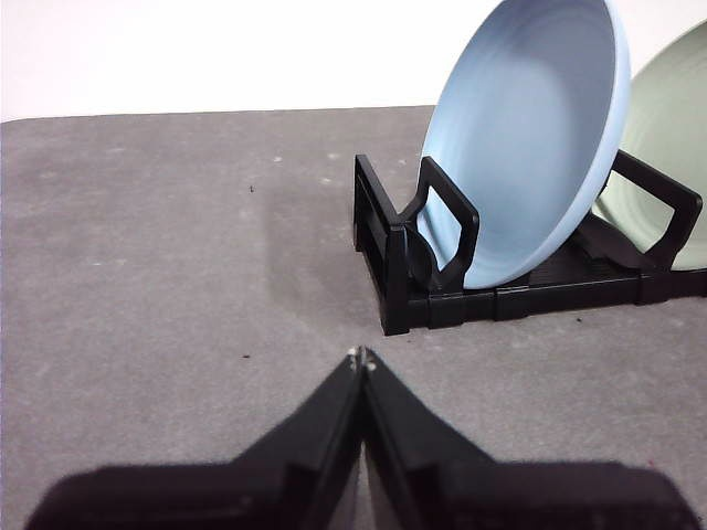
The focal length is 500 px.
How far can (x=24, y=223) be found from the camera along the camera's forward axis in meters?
0.432

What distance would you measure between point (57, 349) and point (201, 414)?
10.9 cm

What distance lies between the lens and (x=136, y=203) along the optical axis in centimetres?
47.1

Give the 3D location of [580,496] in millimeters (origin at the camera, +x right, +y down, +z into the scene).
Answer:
(23, 24, 53)

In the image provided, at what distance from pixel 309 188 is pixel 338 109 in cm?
27.8

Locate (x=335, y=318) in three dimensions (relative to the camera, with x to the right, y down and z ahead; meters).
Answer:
(-0.018, 0.035, 0.335)

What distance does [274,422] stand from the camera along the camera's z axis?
0.861 feet

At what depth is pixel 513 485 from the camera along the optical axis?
2.12 inches

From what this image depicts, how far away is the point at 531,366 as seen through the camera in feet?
0.986

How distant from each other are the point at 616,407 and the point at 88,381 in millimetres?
291

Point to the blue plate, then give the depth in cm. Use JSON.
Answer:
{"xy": [530, 133], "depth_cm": 33.1}

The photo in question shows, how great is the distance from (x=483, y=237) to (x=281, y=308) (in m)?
0.148

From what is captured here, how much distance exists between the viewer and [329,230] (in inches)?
17.15

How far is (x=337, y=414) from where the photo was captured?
0.309ft

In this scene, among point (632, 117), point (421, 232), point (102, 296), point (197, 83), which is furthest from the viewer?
point (197, 83)

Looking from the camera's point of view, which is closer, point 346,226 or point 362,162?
point 362,162

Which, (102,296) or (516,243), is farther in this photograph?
(102,296)

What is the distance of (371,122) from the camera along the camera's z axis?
2.261 feet
